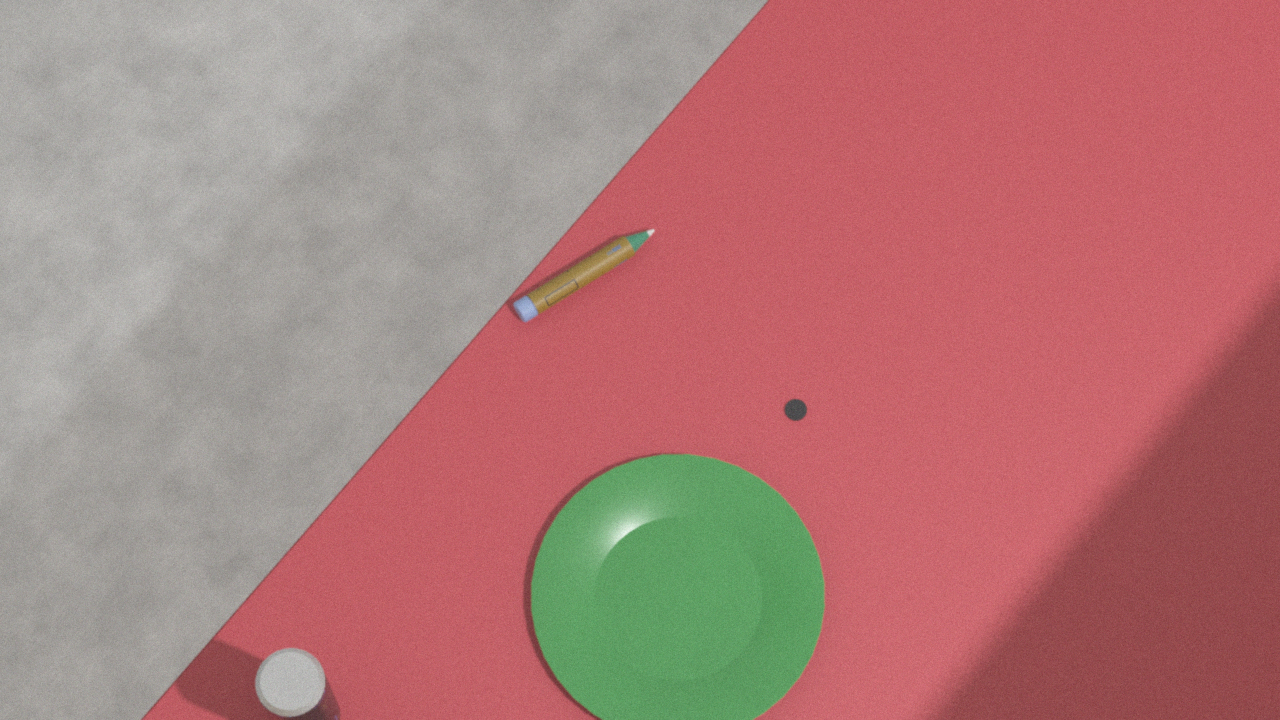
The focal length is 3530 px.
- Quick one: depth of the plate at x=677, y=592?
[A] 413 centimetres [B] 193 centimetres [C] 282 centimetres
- C
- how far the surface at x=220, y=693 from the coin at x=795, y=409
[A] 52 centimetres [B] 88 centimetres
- A
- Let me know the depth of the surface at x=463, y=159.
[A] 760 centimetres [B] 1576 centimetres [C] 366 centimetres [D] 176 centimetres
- C
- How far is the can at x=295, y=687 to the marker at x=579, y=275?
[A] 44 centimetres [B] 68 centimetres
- A
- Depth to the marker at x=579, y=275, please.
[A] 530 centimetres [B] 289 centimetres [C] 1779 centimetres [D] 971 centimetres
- B
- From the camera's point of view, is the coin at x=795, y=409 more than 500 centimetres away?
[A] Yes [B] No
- B
